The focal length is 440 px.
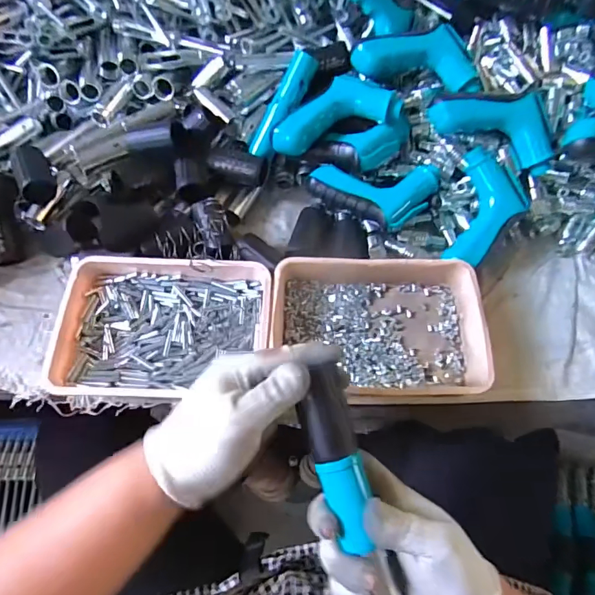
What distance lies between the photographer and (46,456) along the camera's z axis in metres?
0.531

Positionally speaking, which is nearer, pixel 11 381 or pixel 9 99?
pixel 11 381

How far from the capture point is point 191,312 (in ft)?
1.477

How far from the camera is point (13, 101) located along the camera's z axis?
0.510 meters

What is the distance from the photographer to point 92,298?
1.462ft

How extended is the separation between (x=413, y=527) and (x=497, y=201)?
0.339m

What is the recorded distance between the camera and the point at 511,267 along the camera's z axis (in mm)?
491

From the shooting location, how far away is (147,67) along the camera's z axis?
511mm

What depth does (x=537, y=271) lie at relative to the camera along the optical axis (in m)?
0.493

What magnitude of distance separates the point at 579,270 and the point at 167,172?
0.482m

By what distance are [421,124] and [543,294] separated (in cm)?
23.6

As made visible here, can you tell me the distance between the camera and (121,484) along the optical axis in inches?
10.79

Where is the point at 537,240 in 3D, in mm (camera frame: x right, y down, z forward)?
(277, -65, 505)

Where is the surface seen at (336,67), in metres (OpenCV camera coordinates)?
(0.044, -0.260, 0.495)

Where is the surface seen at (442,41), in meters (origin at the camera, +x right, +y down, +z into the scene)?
(0.159, -0.279, 0.479)

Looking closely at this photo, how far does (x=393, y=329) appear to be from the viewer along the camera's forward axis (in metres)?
0.451

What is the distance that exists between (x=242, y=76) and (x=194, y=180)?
0.513 ft

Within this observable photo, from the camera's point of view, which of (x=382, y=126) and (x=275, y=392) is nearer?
(x=275, y=392)

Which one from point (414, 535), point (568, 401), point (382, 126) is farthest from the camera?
point (382, 126)

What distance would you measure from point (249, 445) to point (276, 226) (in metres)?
0.299

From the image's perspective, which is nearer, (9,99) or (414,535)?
(414,535)

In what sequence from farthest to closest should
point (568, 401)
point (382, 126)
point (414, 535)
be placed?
point (382, 126)
point (568, 401)
point (414, 535)

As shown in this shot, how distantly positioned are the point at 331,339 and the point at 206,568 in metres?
0.277
